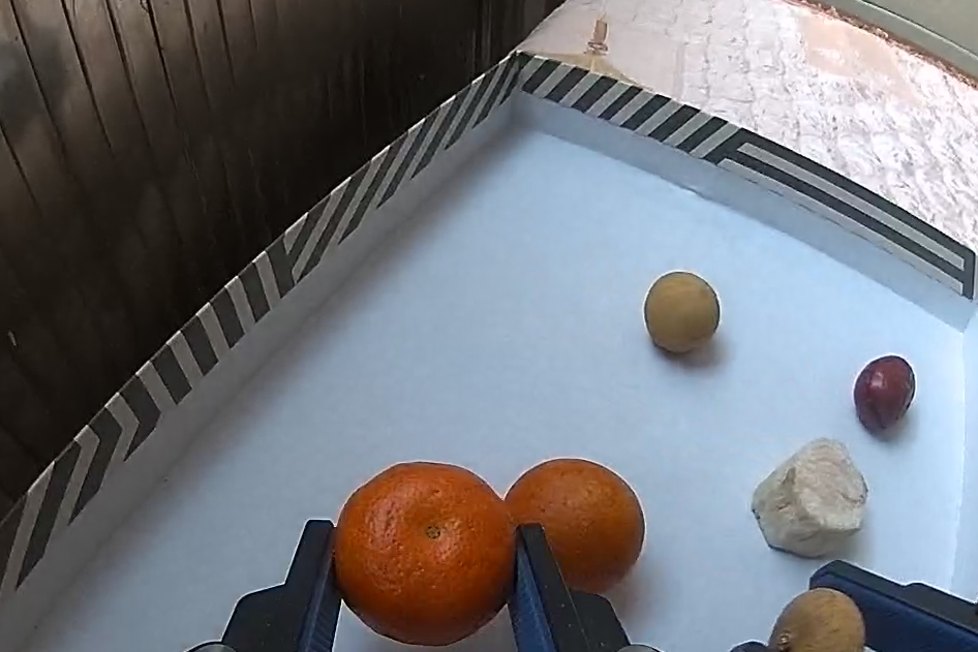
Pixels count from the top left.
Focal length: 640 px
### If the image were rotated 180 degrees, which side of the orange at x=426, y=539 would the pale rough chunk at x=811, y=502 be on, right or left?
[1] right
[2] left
[2]

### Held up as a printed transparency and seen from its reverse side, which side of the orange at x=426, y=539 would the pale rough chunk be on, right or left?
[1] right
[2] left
[2]

